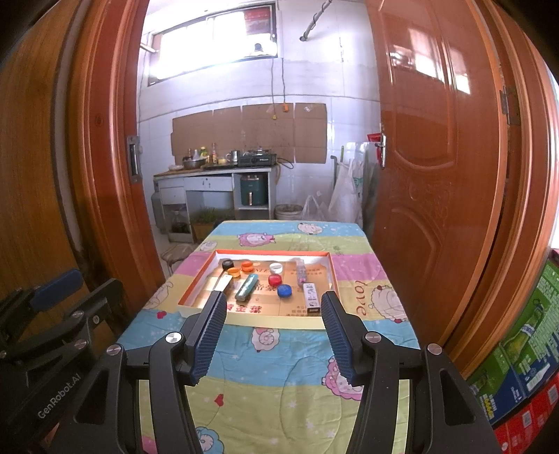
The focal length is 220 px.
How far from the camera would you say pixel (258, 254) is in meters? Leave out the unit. 0.551
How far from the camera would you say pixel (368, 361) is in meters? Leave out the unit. 0.068
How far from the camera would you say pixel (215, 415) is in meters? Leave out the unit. 0.203
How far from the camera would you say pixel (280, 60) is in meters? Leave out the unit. 1.727
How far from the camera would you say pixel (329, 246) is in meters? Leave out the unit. 0.631
